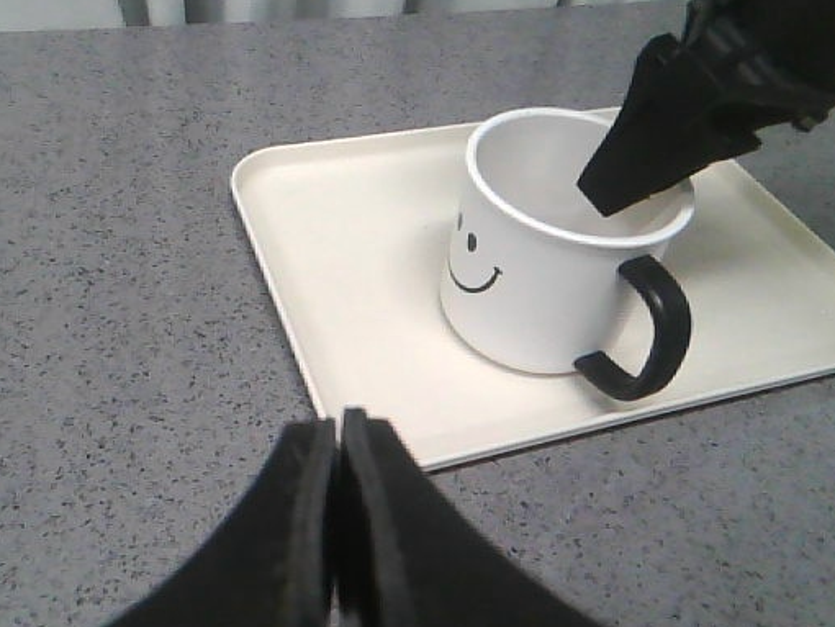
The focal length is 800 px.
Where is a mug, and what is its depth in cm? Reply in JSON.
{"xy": [541, 272], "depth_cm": 30.5}
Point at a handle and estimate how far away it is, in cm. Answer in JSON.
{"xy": [654, 282], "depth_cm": 29.6}
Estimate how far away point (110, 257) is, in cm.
39.4
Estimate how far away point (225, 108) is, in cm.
50.1
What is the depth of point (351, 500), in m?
0.104
